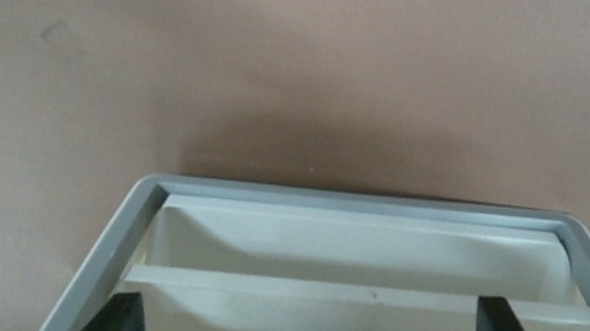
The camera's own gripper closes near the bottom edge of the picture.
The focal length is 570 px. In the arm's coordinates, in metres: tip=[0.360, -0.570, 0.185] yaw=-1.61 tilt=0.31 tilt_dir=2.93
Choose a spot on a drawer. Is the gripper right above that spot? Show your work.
Drawer: pixel (356, 305)
Going straight down, the gripper lands at: (346, 94)
Offset right in the picture ~ 0.009 m
Offset up in the picture ~ -0.082 m
Picture right, in the arm's axes = (cos(yaw), sin(yaw)) = (cos(-1.61), sin(-1.61)) = (-0.039, -0.999)
Picture up, in the arm's axes = (-sin(yaw), cos(yaw)) = (0.999, -0.039)
Move = offset right * picture right + offset up * picture up = 0.009 * (-0.039, -0.999) + (-0.082) * (0.999, -0.039) = (-0.082, -0.006) m
New position = tip + move = (0.360, -0.570) + (-0.082, -0.006) = (0.278, -0.576) m
Length of the move = sqrt((-0.082)**2 + (-0.006)**2) = 0.082 m
Lined up (within 0.02 m)? 0.082 >= 0.02, so no
